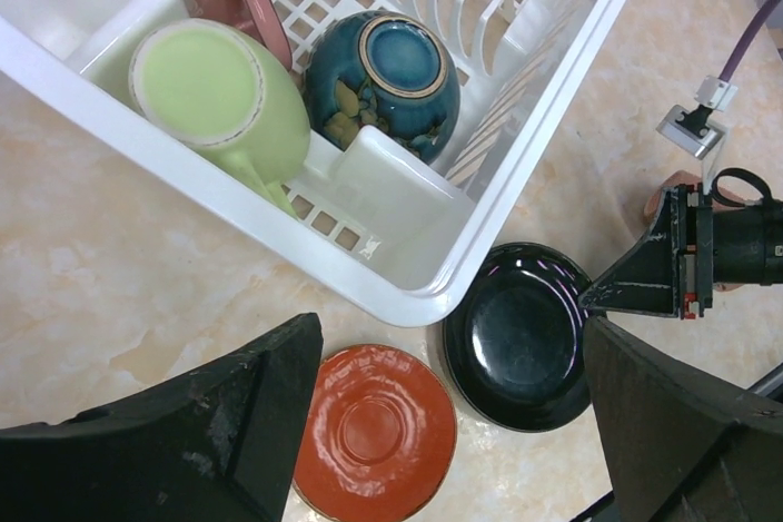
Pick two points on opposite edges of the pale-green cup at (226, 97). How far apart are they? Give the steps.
Real size ≈ 10.7 cm
Opposite edges: (143, 41), (307, 151)
Apparent size = sqrt((307 - 143)^2 + (151 - 41)^2) = 197 px
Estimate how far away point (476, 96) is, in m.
0.42
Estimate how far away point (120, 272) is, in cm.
30.3
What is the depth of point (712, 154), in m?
0.34
